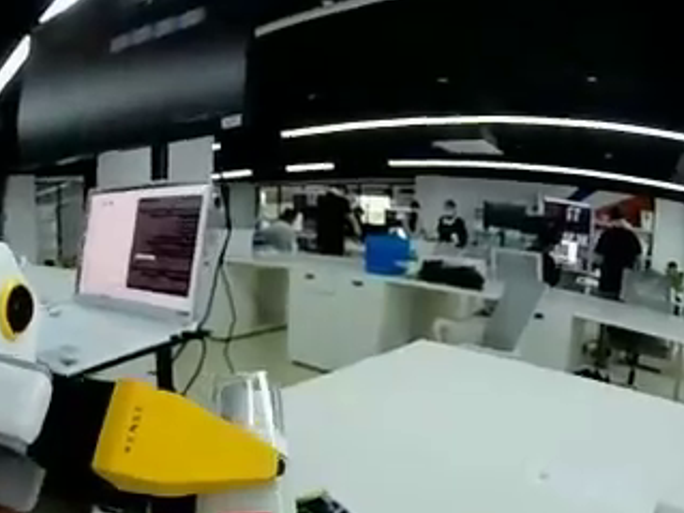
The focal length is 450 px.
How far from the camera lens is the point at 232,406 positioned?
136mm

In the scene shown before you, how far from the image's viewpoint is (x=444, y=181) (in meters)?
5.735

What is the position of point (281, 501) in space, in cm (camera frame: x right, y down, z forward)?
(-1.4, 6.4, 10.7)

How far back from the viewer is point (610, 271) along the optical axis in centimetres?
362.8

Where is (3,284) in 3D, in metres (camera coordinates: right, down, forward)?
(-0.142, 0.005, 0.155)

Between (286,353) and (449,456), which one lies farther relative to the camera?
(286,353)

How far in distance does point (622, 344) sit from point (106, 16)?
3.386 metres

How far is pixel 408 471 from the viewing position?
53.5cm

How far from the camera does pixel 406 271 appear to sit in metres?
2.886

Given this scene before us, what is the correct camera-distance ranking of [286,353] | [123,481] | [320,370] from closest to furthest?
[123,481] → [320,370] → [286,353]

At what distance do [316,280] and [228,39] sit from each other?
2.548m

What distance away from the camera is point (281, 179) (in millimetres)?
5834

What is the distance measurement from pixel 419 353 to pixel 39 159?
3.219 feet

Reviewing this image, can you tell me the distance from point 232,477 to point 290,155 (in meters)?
5.939

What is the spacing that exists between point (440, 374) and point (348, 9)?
2.954 metres

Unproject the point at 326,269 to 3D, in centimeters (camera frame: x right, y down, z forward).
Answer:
(-10.3, 8.8, 313.4)

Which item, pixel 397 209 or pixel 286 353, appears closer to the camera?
pixel 286 353

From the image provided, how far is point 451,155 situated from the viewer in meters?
5.755

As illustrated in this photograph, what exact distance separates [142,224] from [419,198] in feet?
17.179

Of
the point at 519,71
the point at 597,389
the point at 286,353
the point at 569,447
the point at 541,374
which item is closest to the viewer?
the point at 569,447

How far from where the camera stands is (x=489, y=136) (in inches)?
217.94

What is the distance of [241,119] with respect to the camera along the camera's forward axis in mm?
568

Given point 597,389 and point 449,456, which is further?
point 597,389
